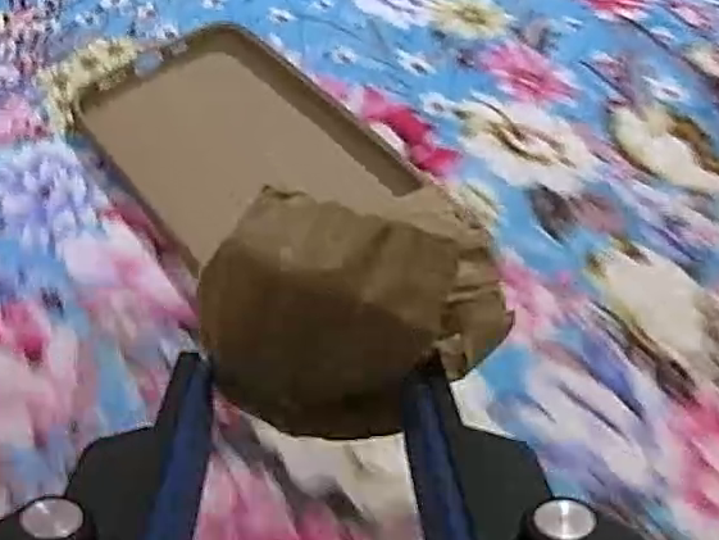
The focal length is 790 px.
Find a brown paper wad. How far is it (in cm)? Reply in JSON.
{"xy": [349, 317], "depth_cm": 11.9}
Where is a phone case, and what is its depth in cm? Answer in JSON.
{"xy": [249, 130], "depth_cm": 26.8}
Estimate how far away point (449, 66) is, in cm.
29.3
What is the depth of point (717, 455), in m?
0.178
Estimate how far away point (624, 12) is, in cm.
31.2
